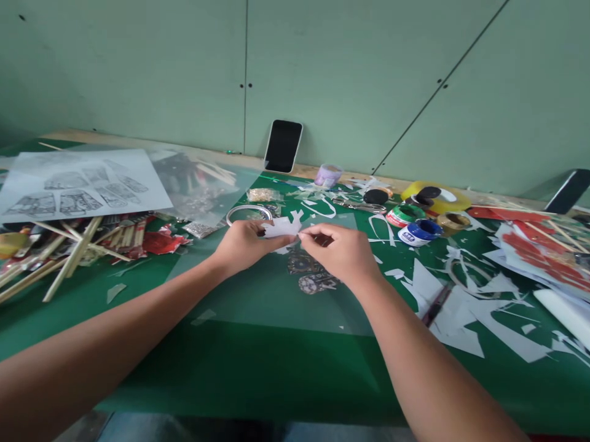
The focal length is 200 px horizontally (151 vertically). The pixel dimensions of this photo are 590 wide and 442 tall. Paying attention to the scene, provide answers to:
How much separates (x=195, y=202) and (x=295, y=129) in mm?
340

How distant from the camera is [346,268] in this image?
0.771 feet

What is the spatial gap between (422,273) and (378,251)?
0.08 m

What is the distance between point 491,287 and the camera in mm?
369

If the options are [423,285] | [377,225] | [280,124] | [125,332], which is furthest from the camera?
[280,124]

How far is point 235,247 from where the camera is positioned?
23.8 centimetres

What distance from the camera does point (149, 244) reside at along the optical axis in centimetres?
29.1

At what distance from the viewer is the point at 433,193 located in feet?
1.53

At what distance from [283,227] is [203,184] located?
0.27 meters

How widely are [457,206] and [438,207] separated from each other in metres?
0.05

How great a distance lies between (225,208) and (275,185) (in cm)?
15.3

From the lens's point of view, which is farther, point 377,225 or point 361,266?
point 377,225

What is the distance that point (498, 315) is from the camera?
33.0 cm

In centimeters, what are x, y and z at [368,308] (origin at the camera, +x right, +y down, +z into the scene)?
(8.2, 13.0, 22.7)

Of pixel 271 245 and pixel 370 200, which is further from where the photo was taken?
pixel 370 200

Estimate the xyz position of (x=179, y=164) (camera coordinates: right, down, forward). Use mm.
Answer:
(-269, -175, 448)

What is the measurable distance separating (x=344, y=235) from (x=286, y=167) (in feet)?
1.19

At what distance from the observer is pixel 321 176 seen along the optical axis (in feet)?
1.64

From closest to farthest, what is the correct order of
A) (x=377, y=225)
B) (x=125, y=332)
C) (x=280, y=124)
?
(x=125, y=332)
(x=377, y=225)
(x=280, y=124)

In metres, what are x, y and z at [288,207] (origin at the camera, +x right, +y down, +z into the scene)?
(-0.016, -0.038, 0.426)

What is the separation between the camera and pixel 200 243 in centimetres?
30.7

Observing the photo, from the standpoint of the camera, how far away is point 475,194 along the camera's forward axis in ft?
2.24
